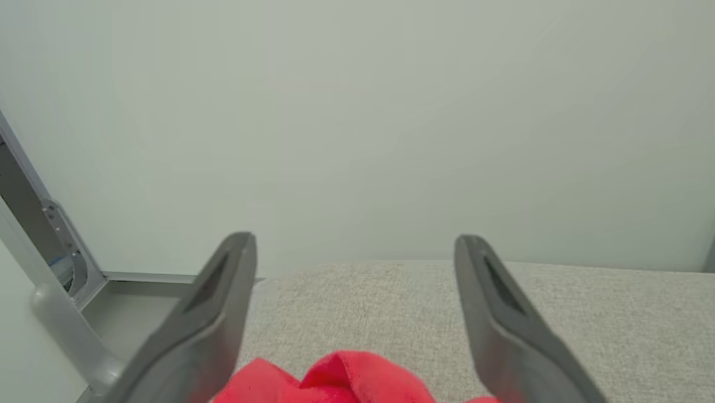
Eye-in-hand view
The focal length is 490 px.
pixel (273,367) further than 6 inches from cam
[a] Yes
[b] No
a
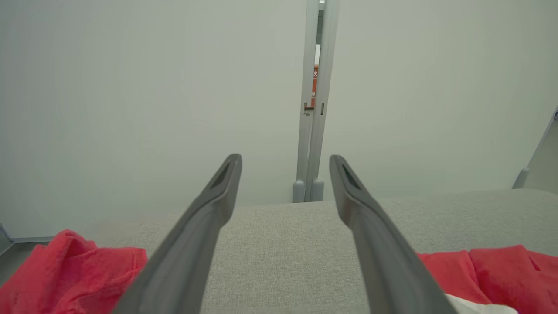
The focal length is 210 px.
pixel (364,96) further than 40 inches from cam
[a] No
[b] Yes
a
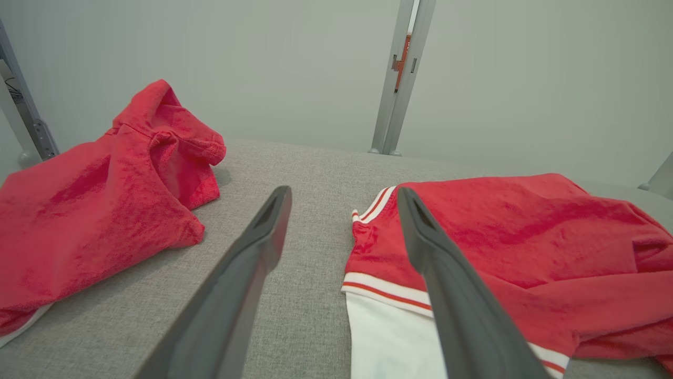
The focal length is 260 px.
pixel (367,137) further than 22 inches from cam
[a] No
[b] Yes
b
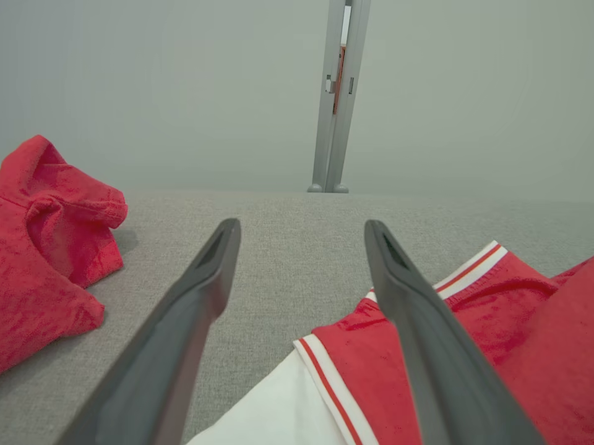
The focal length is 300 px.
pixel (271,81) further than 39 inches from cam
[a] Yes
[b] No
b
